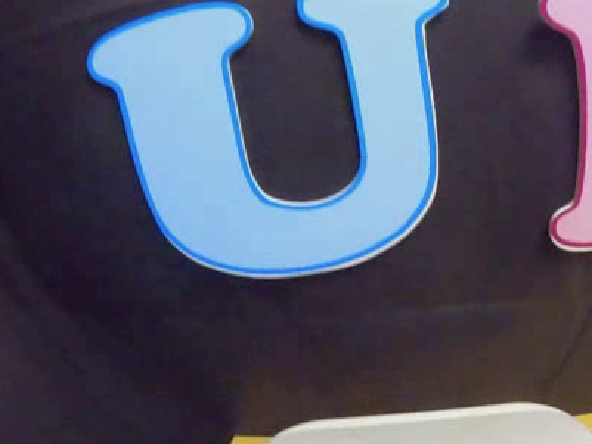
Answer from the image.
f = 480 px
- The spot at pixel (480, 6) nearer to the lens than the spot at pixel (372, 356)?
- Yep.
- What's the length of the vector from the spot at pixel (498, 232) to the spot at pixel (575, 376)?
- 0.273 meters.
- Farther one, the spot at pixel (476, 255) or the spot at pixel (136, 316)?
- The spot at pixel (136, 316).
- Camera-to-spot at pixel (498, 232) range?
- 0.439 meters.
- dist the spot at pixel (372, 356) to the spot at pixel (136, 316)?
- 0.288 meters.
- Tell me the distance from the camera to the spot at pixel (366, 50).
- 0.389 meters.
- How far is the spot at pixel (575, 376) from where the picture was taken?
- 0.501 meters.
